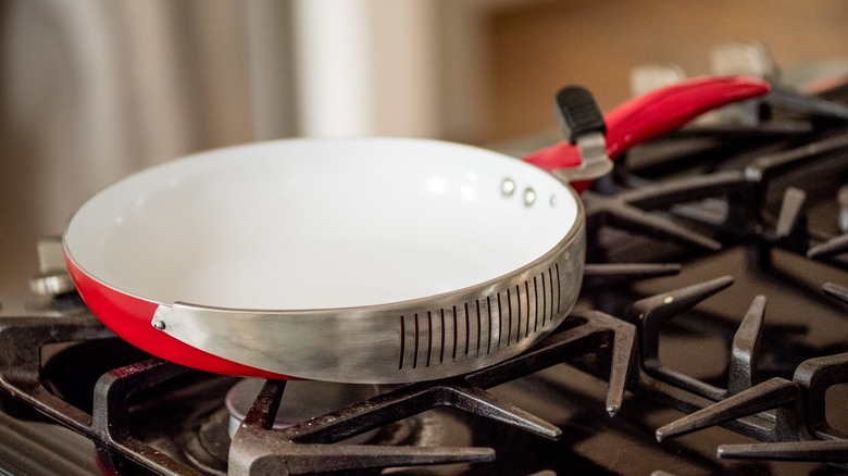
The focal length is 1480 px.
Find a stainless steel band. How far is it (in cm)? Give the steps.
Location: (397, 326)
Edges: (156, 326), (573, 303)
Apparent size = sqrt((573 - 156)**2 + (326 - 303)**2) = 418 px
Actual size ~ 17.2 cm
Distance = focal length * actual size / apparent size = 1480 * 17.2 / 418 = 60.9 cm
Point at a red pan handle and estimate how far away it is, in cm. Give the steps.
Location: (652, 117)
Edges: (537, 165), (761, 80)
Apparent size = sqrt((761 - 537)**2 + (165 - 80)**2) = 240 px
Actual size ~ 13.8 cm
Distance = focal length * actual size / apparent size = 1480 * 13.8 / 240 = 85.1 cm
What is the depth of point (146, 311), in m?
0.617
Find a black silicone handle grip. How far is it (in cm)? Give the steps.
Location: (577, 113)
Edges: (562, 88), (589, 132)
Apparent size = sqrt((589 - 562)**2 + (132 - 88)**2) = 52 px
Actual size ~ 2.8 cm
Distance = focal length * actual size / apparent size = 1480 * 2.8 / 52 = 79.7 cm
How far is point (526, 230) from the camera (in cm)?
77.5
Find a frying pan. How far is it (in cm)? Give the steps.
Location: (351, 252)
Edges: (79, 290), (764, 89)
Apparent size = sqrt((764 - 79)**2 + (290 - 89)**2) = 714 px
Actual size ~ 36.9 cm
Distance = focal length * actual size / apparent size = 1480 * 36.9 / 714 = 76.5 cm
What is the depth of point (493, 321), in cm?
62.0
